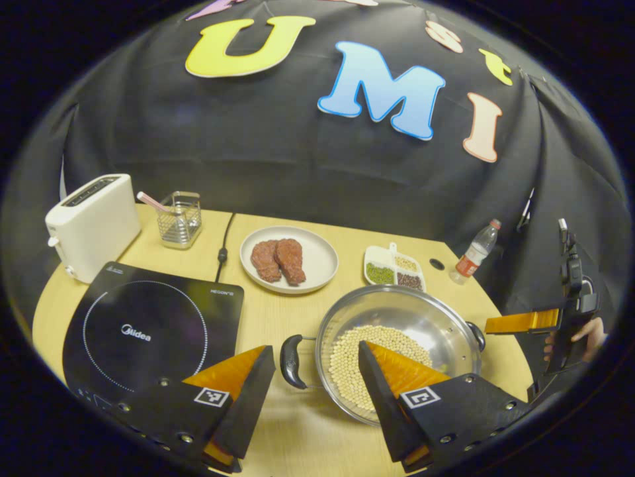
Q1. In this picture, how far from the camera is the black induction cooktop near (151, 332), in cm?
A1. 19.4 cm

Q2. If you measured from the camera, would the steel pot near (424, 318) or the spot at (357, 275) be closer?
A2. the steel pot near (424, 318)

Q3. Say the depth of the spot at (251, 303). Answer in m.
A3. 0.348 m

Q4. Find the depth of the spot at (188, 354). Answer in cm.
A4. 19.1 cm

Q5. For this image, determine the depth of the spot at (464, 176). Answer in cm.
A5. 61.6 cm

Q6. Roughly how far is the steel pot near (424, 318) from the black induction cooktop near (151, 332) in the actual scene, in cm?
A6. 45.0 cm

